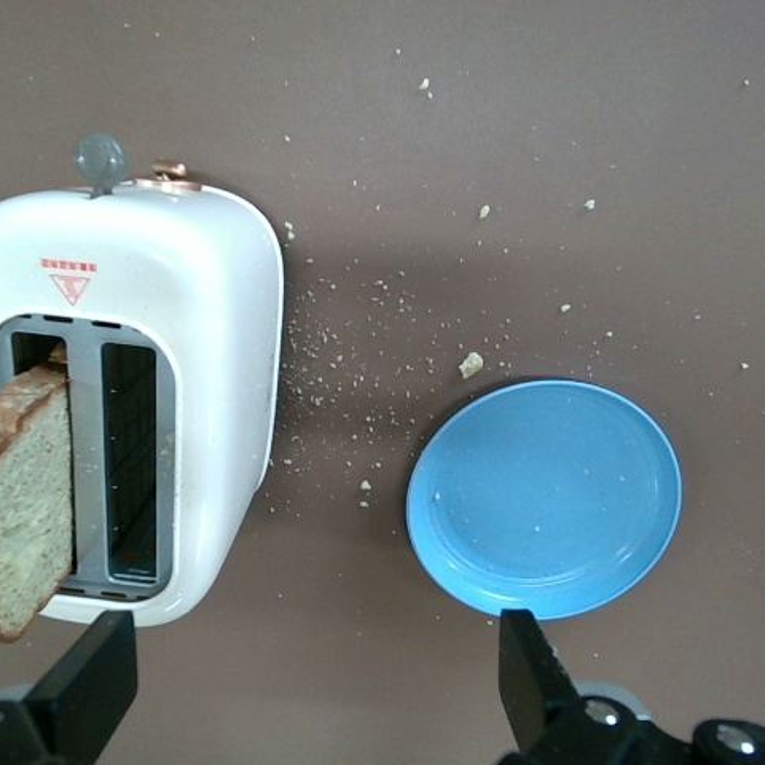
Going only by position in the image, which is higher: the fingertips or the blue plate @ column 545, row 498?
In the image, the blue plate @ column 545, row 498 appears higher than the fingertips.
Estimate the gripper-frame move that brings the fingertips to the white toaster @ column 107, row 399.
The gripper should go 11cm left, 5cm up and 13cm forward.
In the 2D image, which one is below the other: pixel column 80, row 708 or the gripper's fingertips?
Pixel column 80, row 708 appears below the gripper's fingertips in the 2D image.
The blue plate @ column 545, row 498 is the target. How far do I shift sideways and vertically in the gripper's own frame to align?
To center the blue plate @ column 545, row 498 on the tool axis, the gripper moves 15cm right and 5cm down.
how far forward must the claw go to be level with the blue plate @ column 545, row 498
Something like 30cm.
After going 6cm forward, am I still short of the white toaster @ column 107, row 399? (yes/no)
yes
